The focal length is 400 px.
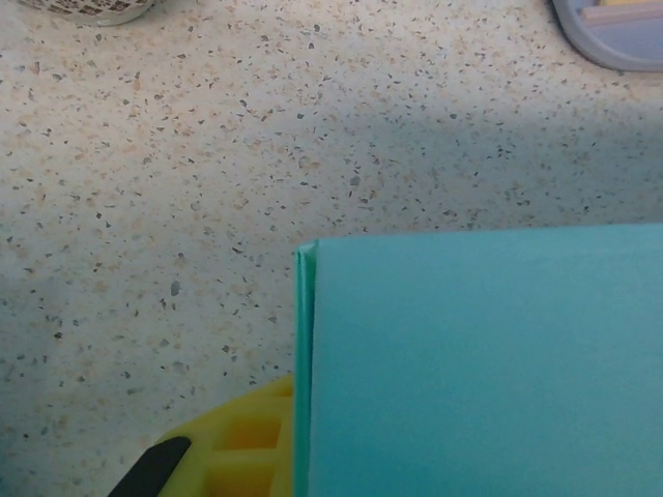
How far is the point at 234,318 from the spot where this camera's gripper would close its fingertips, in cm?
6.9

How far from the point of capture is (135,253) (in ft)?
0.497

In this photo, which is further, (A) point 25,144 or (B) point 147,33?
(B) point 147,33

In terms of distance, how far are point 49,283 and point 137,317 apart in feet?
0.111

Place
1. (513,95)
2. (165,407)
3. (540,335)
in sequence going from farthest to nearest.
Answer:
(513,95) → (165,407) → (540,335)

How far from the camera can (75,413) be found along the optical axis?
0.435ft

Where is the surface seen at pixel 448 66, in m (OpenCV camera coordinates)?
(0.059, -0.092, 0.203)

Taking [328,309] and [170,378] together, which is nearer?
[328,309]

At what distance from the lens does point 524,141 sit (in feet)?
0.646

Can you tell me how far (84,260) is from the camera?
148 mm

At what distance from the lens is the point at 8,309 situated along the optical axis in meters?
0.139

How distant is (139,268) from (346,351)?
123mm

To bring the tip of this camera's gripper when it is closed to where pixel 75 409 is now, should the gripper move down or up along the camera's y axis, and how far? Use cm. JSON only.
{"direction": "down", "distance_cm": 2.0}

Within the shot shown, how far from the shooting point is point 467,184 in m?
0.184

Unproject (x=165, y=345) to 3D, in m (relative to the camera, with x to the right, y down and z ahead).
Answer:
(-0.059, 0.035, 0.143)

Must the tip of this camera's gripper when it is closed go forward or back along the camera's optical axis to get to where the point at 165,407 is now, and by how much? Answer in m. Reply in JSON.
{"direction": "forward", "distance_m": 0.044}

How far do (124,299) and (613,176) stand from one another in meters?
0.229

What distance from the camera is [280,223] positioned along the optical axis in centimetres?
16.4

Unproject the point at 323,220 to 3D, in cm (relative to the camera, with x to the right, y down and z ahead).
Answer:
(-0.3, -1.2, 16.8)

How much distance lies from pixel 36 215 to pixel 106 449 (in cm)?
8.8

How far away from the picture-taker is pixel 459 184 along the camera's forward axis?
0.601 feet

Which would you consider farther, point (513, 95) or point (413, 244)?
point (513, 95)

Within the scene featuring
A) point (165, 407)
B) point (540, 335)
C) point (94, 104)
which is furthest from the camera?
point (94, 104)

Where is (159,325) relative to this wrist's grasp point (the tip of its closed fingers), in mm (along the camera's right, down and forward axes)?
(-64, -6, 52)

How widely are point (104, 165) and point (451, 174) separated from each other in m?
0.148

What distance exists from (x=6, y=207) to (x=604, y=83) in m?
0.289

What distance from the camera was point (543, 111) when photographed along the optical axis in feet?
0.671
